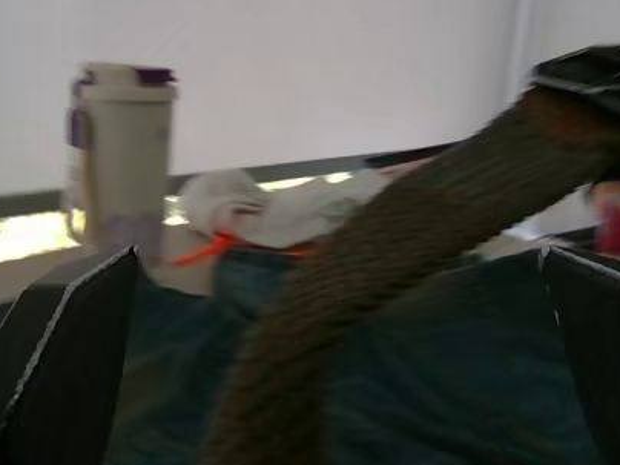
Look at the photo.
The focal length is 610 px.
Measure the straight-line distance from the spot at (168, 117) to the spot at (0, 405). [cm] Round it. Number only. 47
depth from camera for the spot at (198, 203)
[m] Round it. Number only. 0.68
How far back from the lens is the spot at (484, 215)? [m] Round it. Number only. 0.16
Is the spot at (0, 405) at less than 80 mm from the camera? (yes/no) Yes
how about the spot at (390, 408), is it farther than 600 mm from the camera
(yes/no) No
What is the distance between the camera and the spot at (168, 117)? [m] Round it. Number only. 0.50
